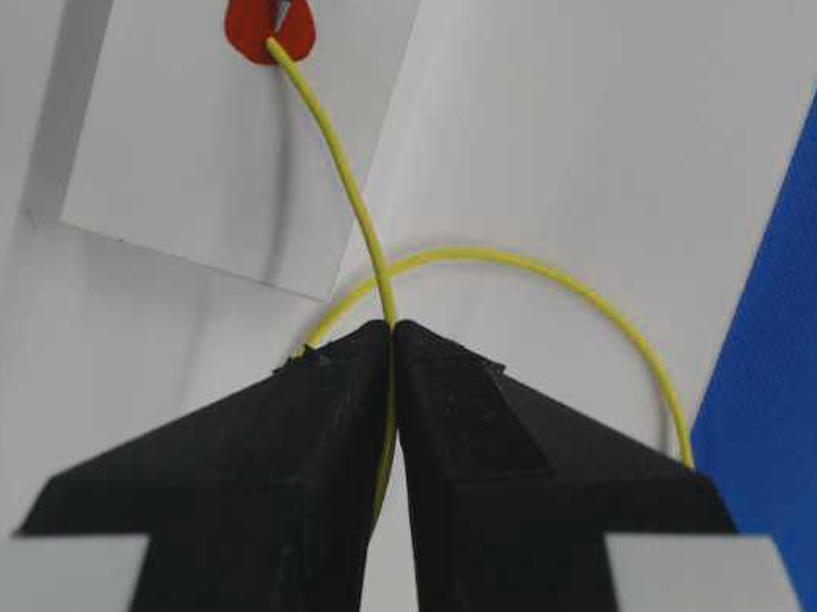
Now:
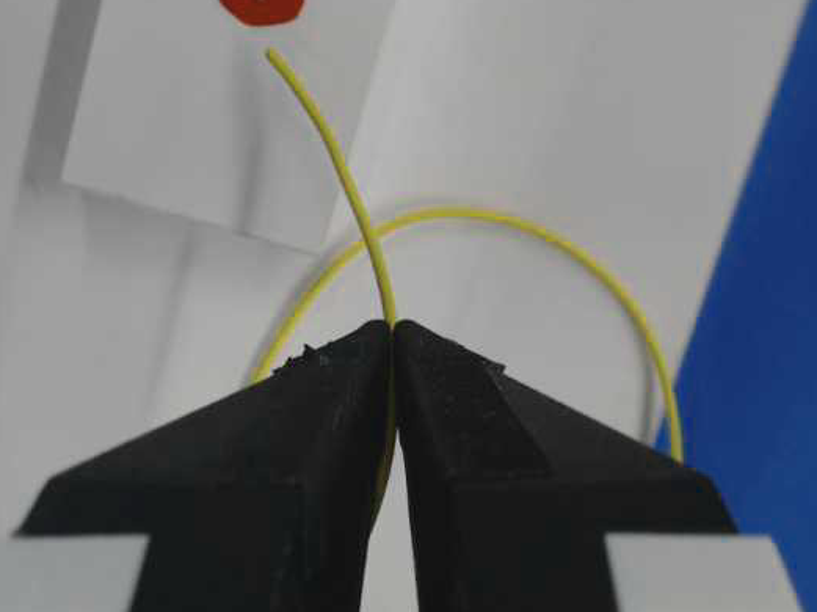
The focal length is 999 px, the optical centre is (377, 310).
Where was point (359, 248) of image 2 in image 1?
[370, 285]
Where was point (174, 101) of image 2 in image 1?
[180, 141]
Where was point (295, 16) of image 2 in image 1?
[306, 55]
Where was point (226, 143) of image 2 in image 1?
[233, 186]
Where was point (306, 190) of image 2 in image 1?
[315, 235]
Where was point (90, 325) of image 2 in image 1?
[90, 364]
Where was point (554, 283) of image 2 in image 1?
[570, 326]
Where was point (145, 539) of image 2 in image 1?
on the gripper
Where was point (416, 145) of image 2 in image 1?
[430, 183]
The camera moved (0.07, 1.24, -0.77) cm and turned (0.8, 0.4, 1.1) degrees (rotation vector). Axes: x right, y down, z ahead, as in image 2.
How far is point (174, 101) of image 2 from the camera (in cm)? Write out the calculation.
Match in image 1: (180, 141)
Lens distortion: small
Corrected for the turn = (180, 141) rotated by (-0.8, -0.4, -1.1) degrees = (170, 159)
Disparity in y = 159 - 101 = 58 px
Pixels from centre = 159 - 310 = -151 px
Depth = (focal length * move down - pixels from centre * move ahead) / disparity = (999 * 1.24 - (-151) * (-0.77)) / 58 = (1238.76 - 116.27) / 58 = 1122.49 / 58 = 19.4 cm
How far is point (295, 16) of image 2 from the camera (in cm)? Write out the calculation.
Match in image 1: (306, 55)
Lens distortion: small
Corrected for the turn = (306, 55) rotated by (-0.8, -0.4, -1.1) degrees = (295, 71)
Disparity in y = 71 - 16 = 55 px
Pixels from centre = 71 - 310 = -239 px
Depth = (focal length * move down - pixels from centre * move ahead) / disparity = (999 * 1.24 - (-239) * (-0.77)) / 55 = (1238.76 - 184.03) / 55 = 1054.73 / 55 = 19.2 cm
